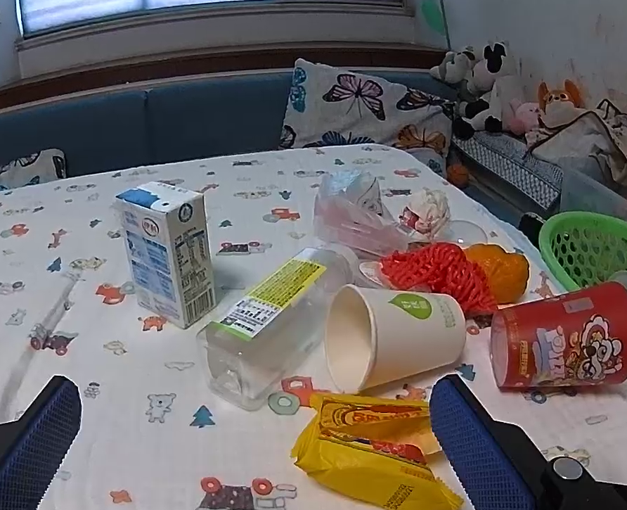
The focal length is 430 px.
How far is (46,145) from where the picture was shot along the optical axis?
126.4 cm

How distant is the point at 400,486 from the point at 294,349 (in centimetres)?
13.5

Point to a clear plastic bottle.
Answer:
[274, 325]

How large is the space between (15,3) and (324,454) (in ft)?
7.96

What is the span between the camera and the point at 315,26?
197.1cm

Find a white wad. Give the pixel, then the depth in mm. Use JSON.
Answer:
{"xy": [429, 209], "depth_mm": 442}

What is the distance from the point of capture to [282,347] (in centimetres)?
29.2

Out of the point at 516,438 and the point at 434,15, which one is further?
the point at 434,15

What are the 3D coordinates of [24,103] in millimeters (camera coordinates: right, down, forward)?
(-1147, -627, 1389)

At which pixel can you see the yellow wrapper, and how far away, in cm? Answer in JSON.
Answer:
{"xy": [376, 459], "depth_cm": 20.0}

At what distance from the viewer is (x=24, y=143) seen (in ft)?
4.06

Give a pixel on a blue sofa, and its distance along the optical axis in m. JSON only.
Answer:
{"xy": [126, 131], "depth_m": 1.327}

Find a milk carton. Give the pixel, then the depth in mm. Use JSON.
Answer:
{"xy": [169, 255], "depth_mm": 309}

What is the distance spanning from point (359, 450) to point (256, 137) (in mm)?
1332

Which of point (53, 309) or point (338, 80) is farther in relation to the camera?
point (338, 80)

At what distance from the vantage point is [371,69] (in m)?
1.67

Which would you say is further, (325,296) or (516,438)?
(325,296)

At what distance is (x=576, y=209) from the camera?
3.093ft

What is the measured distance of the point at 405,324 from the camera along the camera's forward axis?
0.866ft

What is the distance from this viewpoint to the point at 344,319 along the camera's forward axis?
307mm

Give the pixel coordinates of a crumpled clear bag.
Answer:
(355, 216)

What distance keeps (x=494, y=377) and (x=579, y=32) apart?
1.31 meters

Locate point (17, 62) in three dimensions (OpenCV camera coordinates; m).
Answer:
(-1.436, -0.984, 1.627)
